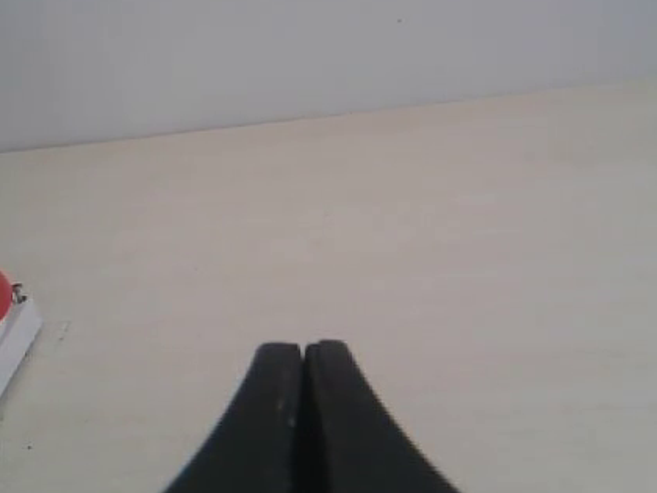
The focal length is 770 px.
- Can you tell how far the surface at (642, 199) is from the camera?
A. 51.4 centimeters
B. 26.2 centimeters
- A
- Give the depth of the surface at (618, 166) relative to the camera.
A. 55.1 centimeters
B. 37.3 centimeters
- A
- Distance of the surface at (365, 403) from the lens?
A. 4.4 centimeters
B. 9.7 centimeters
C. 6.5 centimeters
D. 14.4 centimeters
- B
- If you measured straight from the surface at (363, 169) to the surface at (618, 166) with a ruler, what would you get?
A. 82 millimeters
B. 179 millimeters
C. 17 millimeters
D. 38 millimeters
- B
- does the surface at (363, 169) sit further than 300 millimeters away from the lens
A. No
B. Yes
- B
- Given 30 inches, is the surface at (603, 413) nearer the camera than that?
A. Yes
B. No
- A
